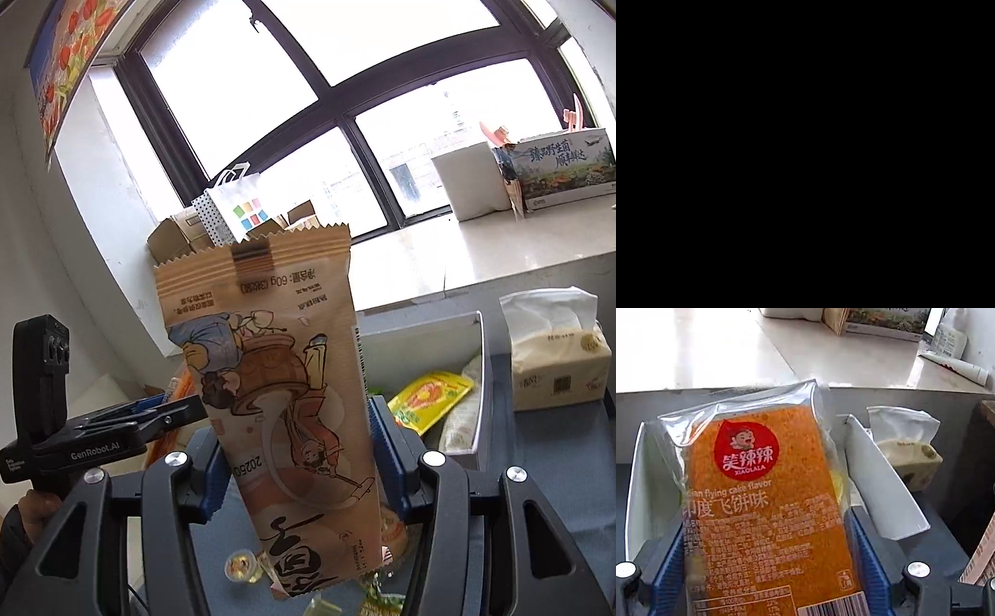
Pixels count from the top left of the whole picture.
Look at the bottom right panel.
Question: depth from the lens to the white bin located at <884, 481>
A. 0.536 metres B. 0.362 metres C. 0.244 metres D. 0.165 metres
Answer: B.

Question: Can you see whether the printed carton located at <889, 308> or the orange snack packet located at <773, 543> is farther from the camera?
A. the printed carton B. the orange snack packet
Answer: A.

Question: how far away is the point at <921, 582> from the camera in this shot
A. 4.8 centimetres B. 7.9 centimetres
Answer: B.

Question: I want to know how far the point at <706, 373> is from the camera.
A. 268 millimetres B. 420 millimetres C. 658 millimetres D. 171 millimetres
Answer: B.

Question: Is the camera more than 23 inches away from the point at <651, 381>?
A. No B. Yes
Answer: A.

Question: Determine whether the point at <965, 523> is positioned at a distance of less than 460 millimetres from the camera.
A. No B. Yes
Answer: A.

